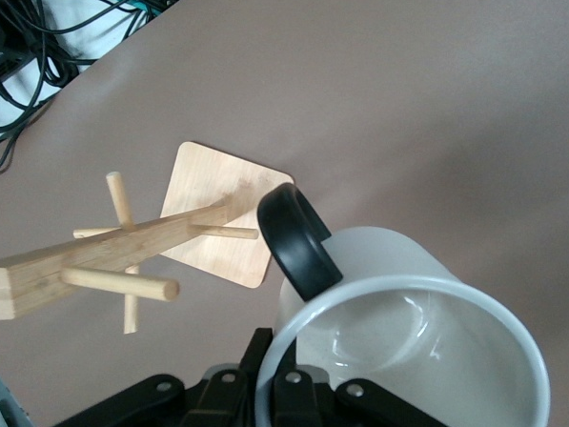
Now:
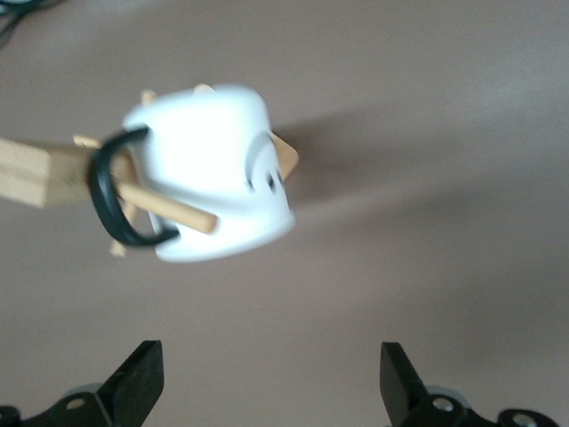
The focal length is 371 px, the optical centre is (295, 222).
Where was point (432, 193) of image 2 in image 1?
[438, 175]
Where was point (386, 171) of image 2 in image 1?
[383, 167]
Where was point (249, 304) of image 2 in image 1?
hidden
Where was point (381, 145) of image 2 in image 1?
[370, 143]
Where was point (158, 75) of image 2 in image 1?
[143, 147]
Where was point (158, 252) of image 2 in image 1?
moved
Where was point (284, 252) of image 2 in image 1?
hidden
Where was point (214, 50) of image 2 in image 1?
[186, 107]
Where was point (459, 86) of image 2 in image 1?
[430, 60]
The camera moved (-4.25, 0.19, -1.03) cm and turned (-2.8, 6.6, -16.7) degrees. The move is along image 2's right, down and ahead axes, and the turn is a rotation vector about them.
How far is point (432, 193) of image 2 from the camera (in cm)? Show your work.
Same point in image 1: (438, 175)
Lens distortion: small
Corrected for the turn = (438, 175) rotated by (2.8, -6.6, 16.7) degrees = (402, 195)
Disparity in x = 402 - 432 = -30 px
Pixels from centre = 402 - 295 = 107 px
Depth = (focal length * move right - pixels from centre * move ahead) / disparity = (371 * (-4.25) - 107 * (-1.03)) / (-30) = (-1576.75 - (-110.21)) / (-30) = -1466.54 / (-30) = 48.9 cm
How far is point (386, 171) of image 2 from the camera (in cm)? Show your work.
Same point in image 1: (383, 167)
Lens distortion: small
Corrected for the turn = (383, 167) rotated by (2.8, -6.6, 16.7) degrees = (354, 171)
Disparity in x = 354 - 386 = -32 px
Pixels from centre = 354 - 295 = 59 px
Depth = (focal length * move right - pixels from centre * move ahead) / disparity = (371 * (-4.25) - 59 * (-1.03)) / (-32) = (-1576.75 - (-60.77)) / (-32) = -1515.98 / (-32) = 47.4 cm
